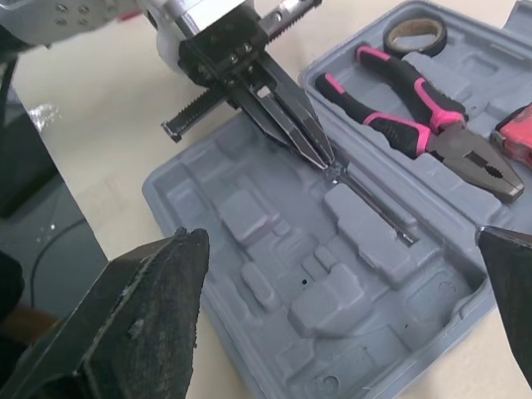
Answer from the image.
What size is the tape roll at [421, 26] along its longest edge in cm?
=> Approximately 4.4cm.
how far away is the tape roll at [421, 26] from the camera in this shot
(Unit: cm)
=> Roughly 29.6cm.
